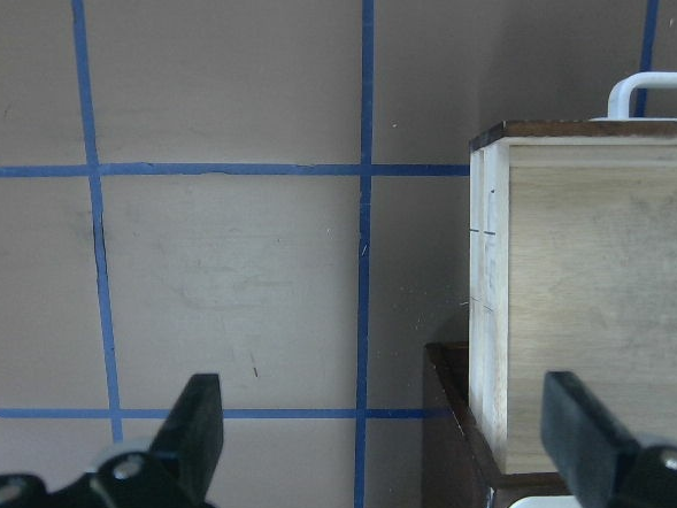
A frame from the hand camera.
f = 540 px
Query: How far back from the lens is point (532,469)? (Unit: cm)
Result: 39.2 centimetres
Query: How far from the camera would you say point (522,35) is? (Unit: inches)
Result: 17.8 inches
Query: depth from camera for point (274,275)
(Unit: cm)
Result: 49.7 centimetres
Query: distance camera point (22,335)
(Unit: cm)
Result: 50.9 centimetres
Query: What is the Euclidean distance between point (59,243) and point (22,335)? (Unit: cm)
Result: 9.9 centimetres
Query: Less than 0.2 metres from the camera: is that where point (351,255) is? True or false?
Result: false
